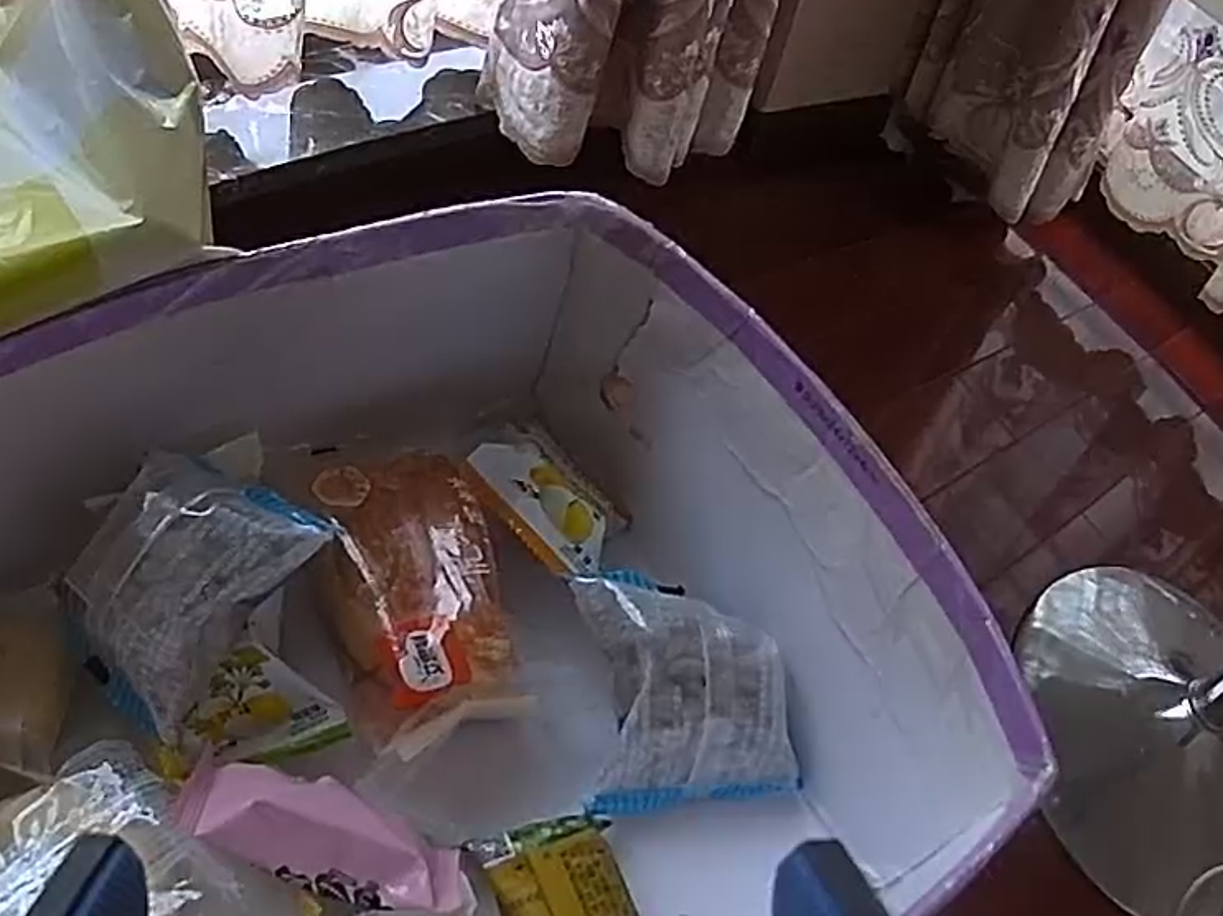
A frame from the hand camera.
Which image half, left or right, should the arm drop a lid in so it is on the other side from the pink wrapper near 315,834?

right

Is pulling the small yellow packet near 552,878 to the right in the photo a way to move it away from the pink wrapper?

yes

